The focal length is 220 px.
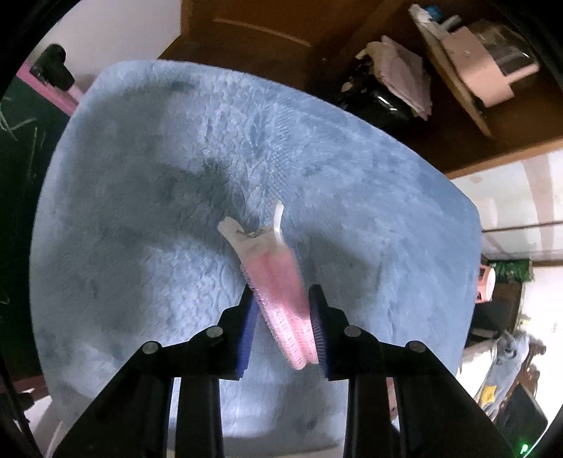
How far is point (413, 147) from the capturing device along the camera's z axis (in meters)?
0.689

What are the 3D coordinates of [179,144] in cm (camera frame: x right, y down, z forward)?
(-8.4, -7.4, 15.2)

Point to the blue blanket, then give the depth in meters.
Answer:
(141,176), 0.142 meters

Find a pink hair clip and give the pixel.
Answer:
(278,292)

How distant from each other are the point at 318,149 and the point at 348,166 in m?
0.035

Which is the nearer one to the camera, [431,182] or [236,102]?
[236,102]

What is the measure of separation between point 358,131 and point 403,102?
0.637 meters

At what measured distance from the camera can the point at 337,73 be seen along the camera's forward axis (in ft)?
2.796

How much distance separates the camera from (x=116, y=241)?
134mm

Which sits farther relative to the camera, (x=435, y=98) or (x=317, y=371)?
(x=435, y=98)

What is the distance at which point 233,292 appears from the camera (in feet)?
0.527

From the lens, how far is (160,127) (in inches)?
5.80

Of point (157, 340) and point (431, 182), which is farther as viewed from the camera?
point (431, 182)

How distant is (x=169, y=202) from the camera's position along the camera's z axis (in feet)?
0.489

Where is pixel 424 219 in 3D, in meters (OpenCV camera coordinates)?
(0.180, -0.020, 0.231)

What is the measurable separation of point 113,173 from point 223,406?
22.6 centimetres

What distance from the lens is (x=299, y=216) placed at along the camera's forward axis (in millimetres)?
180

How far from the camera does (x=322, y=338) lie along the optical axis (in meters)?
0.079

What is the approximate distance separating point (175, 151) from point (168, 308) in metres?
0.124
